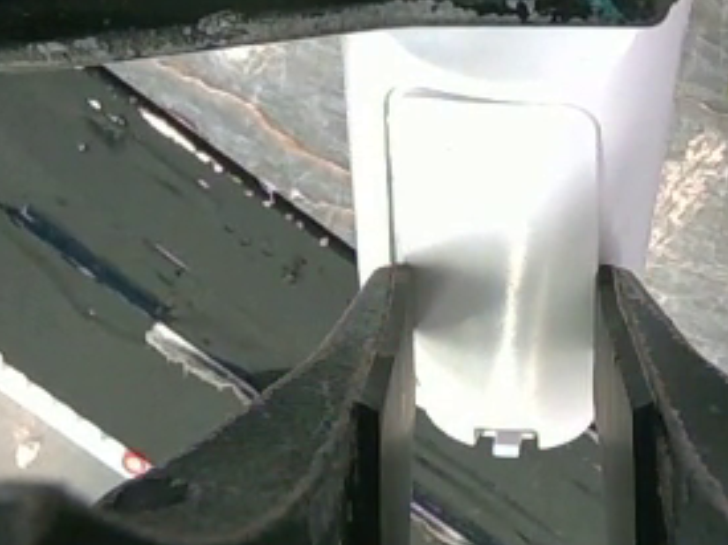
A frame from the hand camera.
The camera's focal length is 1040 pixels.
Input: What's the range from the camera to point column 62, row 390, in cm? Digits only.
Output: 39
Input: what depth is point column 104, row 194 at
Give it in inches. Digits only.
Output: 14
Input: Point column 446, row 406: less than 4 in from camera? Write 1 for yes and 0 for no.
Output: 0
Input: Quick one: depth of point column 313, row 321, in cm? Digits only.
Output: 35
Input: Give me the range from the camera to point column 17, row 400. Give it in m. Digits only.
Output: 0.40
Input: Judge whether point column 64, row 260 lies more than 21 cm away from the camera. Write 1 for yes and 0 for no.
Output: 1
